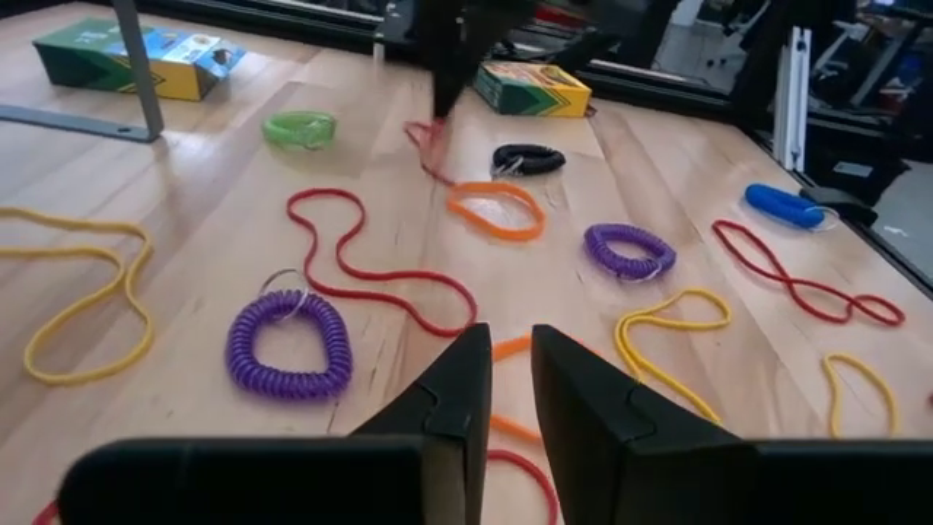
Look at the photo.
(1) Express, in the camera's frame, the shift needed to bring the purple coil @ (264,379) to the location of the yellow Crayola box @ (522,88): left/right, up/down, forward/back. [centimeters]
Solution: 12.0 centimeters to the right, then 20.2 centimeters up, then 26.0 centimeters forward
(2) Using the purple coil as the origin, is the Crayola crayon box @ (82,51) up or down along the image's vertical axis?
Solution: up
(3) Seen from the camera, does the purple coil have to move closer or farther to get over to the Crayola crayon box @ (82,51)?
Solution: farther
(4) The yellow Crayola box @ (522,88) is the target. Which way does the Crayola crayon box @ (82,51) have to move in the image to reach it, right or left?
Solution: right
